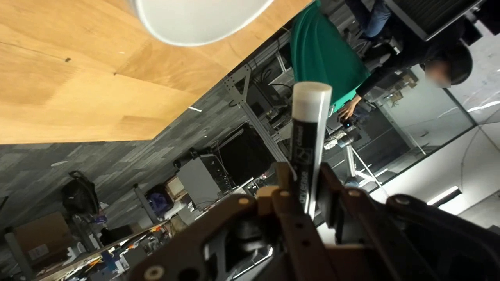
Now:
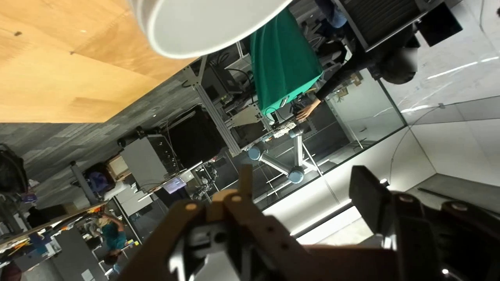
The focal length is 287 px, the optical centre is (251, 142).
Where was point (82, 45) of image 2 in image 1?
[122, 66]
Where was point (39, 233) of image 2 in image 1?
[109, 251]
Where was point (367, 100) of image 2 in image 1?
[426, 102]
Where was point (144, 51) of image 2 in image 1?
[179, 67]
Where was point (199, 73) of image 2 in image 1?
[243, 91]
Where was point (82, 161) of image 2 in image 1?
[144, 183]
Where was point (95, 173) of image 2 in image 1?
[155, 194]
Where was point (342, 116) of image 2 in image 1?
[399, 121]
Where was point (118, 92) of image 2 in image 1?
[161, 109]
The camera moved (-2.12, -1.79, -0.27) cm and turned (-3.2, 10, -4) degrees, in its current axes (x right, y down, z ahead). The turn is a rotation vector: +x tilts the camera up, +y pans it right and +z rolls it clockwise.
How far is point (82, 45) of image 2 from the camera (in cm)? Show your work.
Same point in image 1: (122, 66)
Lens distortion: small
Without the rotation = (122, 66) rotated by (3.2, -10, 4) degrees = (60, 28)
Parallax in x = 60 - 82 = -22 px
Pixels from centre = 60 - 251 = -191 px
Depth = (focal length * move right - pixels from centre * move ahead) / parallax = (287 * (-2.12) - (-191) * (-0.27)) / (-22) = (-608.44 - 51.57) / (-22) = -660.01 / (-22) = 30.0 cm
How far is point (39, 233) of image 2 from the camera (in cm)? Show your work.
Same point in image 1: (109, 251)
Lens distortion: small
Without the rotation = (109, 251) rotated by (3.2, -10, 4) degrees = (36, 231)
Parallax in x = 36 - 39 = -3 px, too small to triangulate
Estimated depth ≈ 274.3 cm
